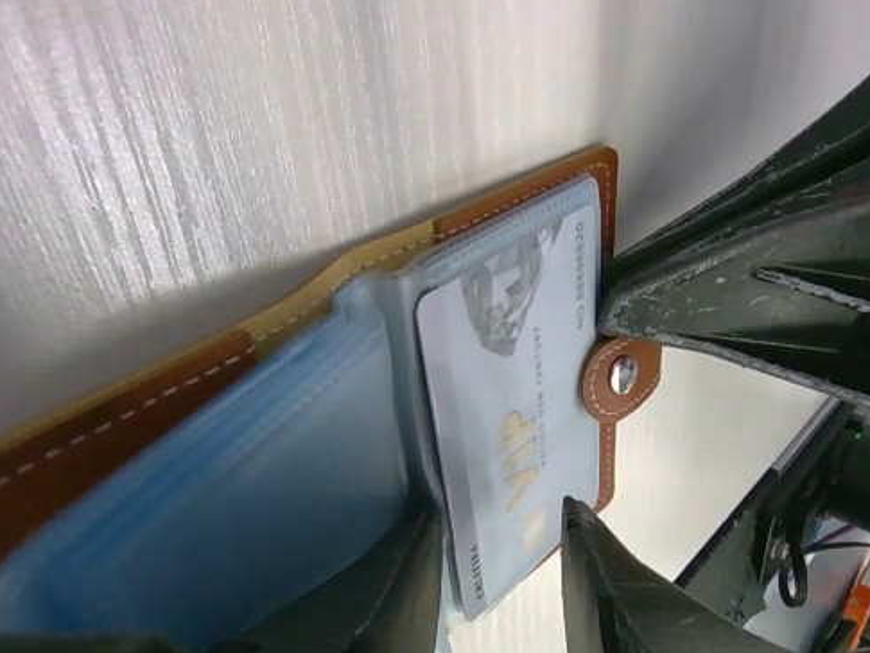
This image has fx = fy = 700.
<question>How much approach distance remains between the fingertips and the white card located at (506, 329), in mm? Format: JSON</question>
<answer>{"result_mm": 24}</answer>
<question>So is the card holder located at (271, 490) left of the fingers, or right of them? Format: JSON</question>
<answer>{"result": "left"}</answer>
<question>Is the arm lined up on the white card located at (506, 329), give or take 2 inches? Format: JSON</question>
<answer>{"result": true}</answer>
